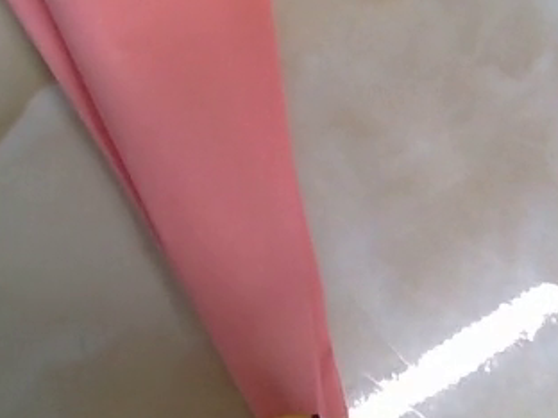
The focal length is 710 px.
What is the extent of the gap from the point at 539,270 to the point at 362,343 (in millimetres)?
33

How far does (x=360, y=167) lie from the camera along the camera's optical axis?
10.4cm

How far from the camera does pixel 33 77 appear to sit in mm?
92

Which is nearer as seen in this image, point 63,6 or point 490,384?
point 63,6

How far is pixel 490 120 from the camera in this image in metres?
0.11

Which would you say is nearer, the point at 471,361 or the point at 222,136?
the point at 222,136

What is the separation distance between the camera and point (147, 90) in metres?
0.09

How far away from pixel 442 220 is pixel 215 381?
0.04 meters

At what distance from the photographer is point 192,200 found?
90 mm

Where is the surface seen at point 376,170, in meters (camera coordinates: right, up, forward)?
(0.015, 0.006, 0.105)

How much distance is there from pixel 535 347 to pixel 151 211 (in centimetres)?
6.6

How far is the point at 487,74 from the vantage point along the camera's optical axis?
4.28 inches

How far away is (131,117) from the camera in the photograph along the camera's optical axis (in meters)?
0.09

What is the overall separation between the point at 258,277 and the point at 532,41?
5.9 cm

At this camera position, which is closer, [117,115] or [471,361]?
[117,115]

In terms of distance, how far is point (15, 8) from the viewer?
3.57 inches

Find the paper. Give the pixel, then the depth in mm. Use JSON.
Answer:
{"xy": [204, 125], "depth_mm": 88}

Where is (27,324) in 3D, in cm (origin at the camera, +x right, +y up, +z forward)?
(-3.3, -1.5, 9.4)
